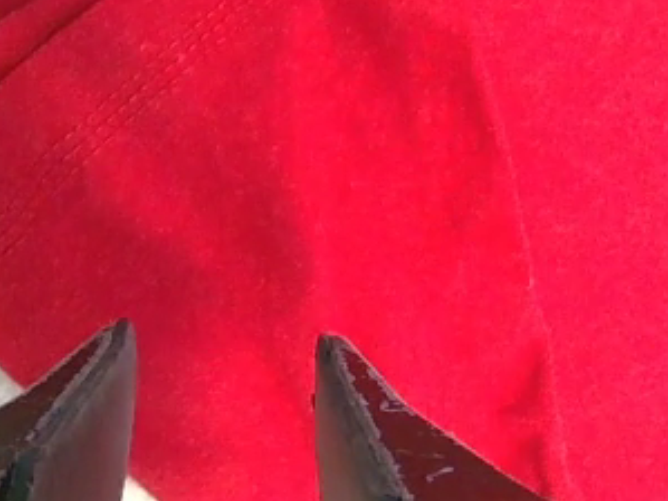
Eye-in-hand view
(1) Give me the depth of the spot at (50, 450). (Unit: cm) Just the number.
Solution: 9
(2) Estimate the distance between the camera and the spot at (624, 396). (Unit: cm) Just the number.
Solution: 32
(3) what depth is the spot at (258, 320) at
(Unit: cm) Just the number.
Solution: 22
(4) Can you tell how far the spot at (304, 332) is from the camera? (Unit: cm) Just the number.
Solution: 23
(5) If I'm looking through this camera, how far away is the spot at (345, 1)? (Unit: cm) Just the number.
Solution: 20
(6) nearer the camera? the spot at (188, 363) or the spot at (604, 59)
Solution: spot at (188, 363)
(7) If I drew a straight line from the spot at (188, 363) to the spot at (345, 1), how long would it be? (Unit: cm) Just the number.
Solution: 9
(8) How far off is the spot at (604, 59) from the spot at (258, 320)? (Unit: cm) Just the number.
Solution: 12
